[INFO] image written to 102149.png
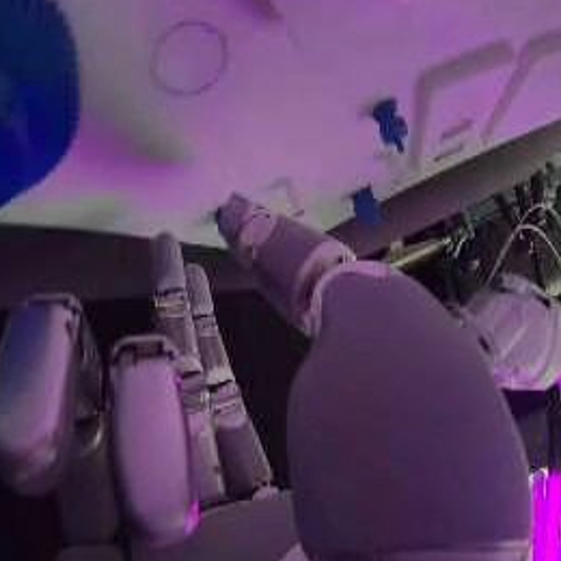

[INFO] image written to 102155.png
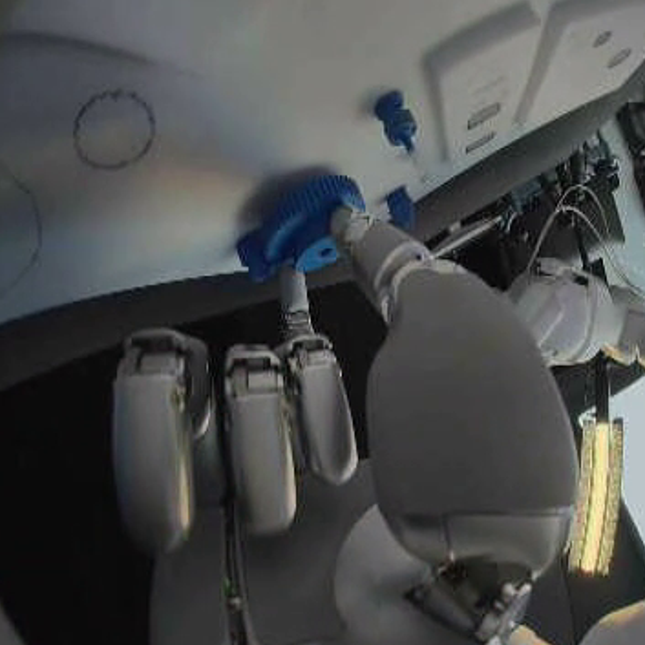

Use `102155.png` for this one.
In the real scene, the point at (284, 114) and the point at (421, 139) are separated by 9.4 cm, point to point.
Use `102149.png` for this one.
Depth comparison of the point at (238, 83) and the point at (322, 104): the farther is the point at (322, 104).
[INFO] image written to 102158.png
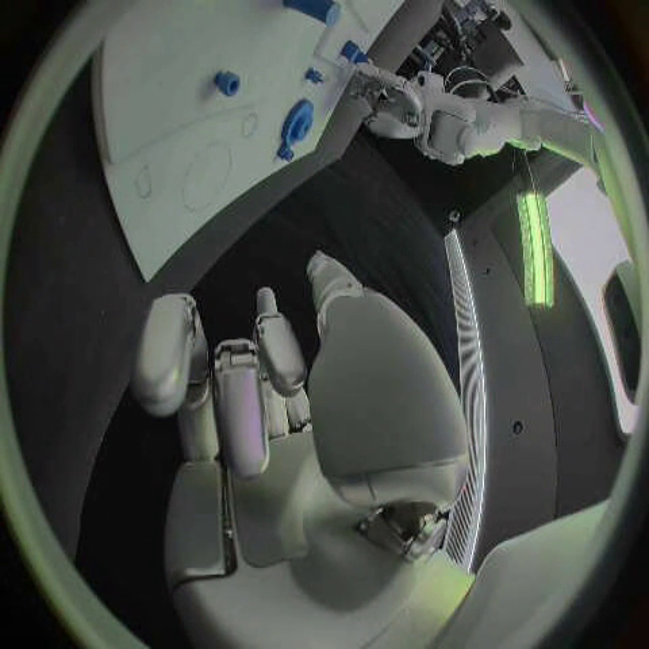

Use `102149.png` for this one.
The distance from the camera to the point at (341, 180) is 21.0 cm.
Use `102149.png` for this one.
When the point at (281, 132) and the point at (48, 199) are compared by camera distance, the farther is the point at (281, 132).
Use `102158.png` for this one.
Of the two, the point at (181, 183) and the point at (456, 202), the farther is the point at (456, 202).
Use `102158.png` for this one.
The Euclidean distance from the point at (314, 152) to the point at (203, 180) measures 33.9 cm.
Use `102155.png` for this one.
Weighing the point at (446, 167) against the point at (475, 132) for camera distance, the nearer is the point at (475, 132).
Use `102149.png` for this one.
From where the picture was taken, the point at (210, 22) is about 7.0 cm away.
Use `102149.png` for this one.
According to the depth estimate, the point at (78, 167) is 9.2 cm from the camera.
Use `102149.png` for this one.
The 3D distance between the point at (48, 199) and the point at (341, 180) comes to 18.2 cm.
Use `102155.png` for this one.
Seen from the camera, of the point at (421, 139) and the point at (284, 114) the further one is the point at (421, 139).
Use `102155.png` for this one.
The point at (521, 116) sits 11.7 cm from the camera.
